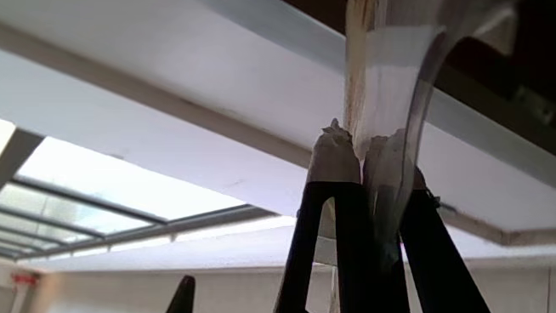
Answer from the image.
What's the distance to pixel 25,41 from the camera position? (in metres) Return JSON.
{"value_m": 0.870}
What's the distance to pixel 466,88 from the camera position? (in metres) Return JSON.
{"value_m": 0.330}
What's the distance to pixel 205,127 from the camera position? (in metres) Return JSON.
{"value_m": 1.007}
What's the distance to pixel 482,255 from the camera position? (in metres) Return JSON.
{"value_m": 1.518}
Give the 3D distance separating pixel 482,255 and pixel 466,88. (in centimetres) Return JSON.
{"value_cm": 131.7}
